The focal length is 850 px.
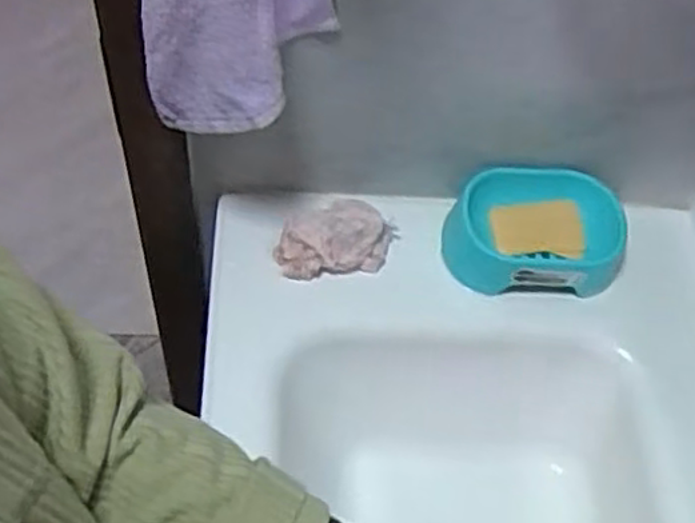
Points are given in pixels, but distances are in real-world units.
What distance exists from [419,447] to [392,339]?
0.11 metres

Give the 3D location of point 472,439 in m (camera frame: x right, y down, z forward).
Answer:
(0.119, 0.169, 0.810)

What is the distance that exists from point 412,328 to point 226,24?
0.34 meters

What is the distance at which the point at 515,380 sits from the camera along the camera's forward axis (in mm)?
815

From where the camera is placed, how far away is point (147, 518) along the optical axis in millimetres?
426

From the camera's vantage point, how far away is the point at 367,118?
76.0cm

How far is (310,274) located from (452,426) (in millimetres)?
200

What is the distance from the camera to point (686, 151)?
30.71 inches

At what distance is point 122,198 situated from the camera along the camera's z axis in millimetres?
1828

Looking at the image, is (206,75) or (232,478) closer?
(232,478)

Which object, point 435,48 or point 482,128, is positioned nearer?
point 435,48

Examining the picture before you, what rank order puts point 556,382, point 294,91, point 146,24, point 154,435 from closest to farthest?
point 154,435 < point 146,24 < point 294,91 < point 556,382

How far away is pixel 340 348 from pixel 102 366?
375 millimetres

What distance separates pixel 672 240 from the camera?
0.84 metres

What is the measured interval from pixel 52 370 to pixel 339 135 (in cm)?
43.4

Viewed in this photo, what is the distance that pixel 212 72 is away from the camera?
0.60 meters

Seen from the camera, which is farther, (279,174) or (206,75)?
(279,174)

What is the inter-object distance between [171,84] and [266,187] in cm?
20.7

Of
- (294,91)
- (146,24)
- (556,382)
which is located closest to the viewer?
(146,24)

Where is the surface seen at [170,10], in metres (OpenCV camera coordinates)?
(-0.120, -0.170, 0.568)

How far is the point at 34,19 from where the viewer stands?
1998 mm

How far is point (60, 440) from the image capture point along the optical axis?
1.293ft

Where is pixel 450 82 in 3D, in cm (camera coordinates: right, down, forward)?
(8.8, -15.4, 72.5)
